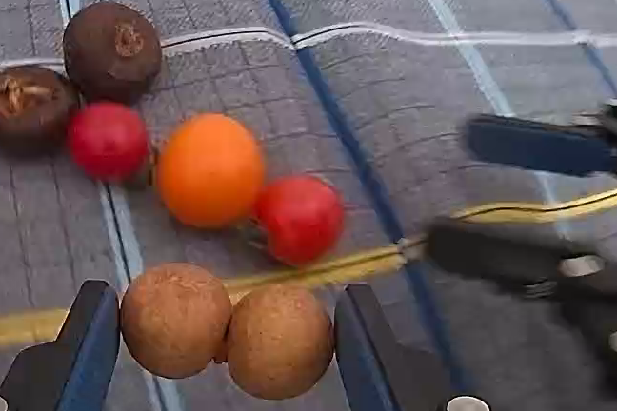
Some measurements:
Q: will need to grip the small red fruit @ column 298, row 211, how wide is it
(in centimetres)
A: about 2.8 cm
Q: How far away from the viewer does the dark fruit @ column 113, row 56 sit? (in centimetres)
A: about 21.5 cm
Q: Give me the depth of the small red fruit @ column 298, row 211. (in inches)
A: about 7.5 in
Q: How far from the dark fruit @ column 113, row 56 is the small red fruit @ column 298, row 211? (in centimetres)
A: about 8.9 cm
